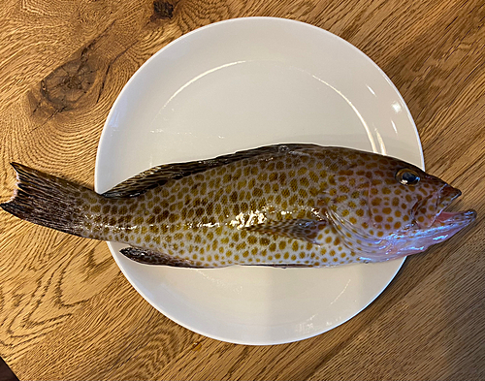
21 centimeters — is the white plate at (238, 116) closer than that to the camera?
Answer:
no
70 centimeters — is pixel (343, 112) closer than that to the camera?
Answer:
yes
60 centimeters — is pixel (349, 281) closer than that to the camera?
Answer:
yes
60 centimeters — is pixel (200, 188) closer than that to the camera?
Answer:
yes
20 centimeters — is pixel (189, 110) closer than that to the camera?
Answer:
no
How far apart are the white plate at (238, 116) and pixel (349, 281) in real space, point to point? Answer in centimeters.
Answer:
approximately 16.3 centimeters
